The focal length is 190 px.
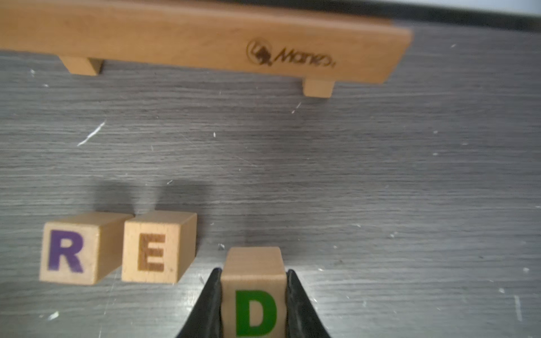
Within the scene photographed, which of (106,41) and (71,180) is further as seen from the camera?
(71,180)

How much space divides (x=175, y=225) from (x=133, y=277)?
1.31 inches

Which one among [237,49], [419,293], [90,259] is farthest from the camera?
[419,293]

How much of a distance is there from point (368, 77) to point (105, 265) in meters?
0.160

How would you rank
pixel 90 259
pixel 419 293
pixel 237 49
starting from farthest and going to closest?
pixel 419 293 → pixel 90 259 → pixel 237 49

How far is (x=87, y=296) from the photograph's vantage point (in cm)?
12.8

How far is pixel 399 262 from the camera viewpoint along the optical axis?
12.8 cm

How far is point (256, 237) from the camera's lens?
12.8 cm

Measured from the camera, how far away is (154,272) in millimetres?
99

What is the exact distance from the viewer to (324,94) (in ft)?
0.414

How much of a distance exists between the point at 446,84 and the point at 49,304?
0.306 meters

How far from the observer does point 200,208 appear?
0.129 meters

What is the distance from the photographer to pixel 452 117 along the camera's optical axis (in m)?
0.130

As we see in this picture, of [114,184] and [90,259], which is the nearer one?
[90,259]

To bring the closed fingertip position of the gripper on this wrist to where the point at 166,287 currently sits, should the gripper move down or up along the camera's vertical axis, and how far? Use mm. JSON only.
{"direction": "down", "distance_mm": 23}

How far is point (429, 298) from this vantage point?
127mm

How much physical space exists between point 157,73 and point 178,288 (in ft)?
0.453

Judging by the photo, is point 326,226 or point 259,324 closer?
point 259,324

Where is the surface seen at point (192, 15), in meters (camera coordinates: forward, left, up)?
(0.072, 0.027, 0.055)

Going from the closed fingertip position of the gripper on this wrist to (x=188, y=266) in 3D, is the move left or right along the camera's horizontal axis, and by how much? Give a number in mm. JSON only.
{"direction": "left", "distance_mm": 45}

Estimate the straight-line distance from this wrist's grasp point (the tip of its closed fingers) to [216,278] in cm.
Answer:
2.4

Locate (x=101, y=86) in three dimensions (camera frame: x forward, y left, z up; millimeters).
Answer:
(131, 111, 54)

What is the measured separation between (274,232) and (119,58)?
0.120m

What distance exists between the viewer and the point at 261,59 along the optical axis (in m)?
0.081

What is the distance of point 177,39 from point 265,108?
0.214 feet

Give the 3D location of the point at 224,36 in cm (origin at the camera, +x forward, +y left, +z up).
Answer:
(7.5, 1.5, 5.0)

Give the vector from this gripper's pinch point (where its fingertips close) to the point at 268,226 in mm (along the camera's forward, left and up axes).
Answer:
(33, -4, 15)
